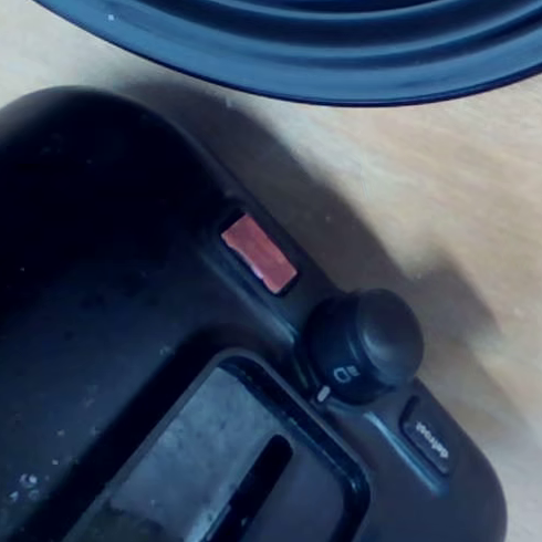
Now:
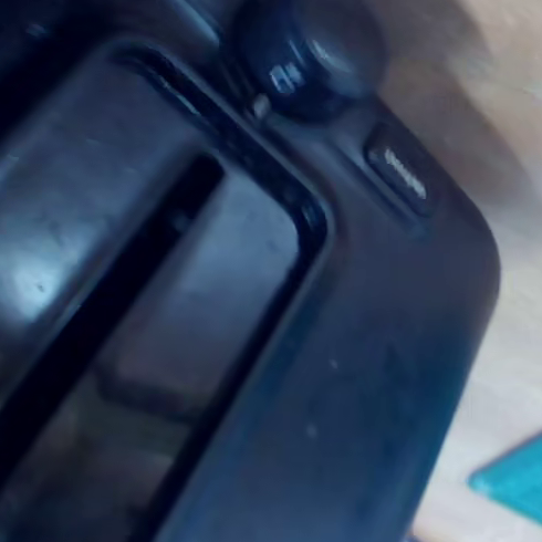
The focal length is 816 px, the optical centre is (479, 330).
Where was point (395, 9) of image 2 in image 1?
[425, 297]
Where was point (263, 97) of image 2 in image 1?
[326, 387]
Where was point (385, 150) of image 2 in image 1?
[417, 423]
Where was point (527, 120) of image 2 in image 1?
[530, 387]
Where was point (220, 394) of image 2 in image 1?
out of view
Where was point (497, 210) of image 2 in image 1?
[503, 455]
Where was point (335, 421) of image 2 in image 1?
out of view
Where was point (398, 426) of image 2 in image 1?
out of view
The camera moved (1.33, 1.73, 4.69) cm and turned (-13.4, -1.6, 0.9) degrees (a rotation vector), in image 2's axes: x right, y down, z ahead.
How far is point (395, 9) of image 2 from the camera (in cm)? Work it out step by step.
Match in image 1: (425, 297)
Lens distortion: small
Without the rotation = (425, 297) rotated by (13.4, 1.6, -0.9) degrees = (444, 101)
Disparity in y = 101 - 9 = 92 px
Pixels from centre = 101 - 330 = -229 px
Depth = (focal length × move down - pixels from centre × move ahead) / disparity = (816 × 1.73 - (-229) × 4.69) / 92 = (1411.68 - (-1074.01)) / 92 = 2485.69 / 92 = 27.0 cm
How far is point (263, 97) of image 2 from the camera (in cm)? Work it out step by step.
Match in image 1: (326, 387)
Lens distortion: small
Without the rotation = (326, 387) rotated by (13.4, 1.6, -0.9) degrees = (347, 197)
Disparity in y = 197 - 97 = 100 px
Pixels from centre = 197 - 330 = -133 px
Depth = (focal length × move down - pixels from centre × move ahead) / disparity = (816 × 1.73 - (-133) × 4.69) / 100 = (1411.68 - (-623.77)) / 100 = 2035.45 / 100 = 20.4 cm
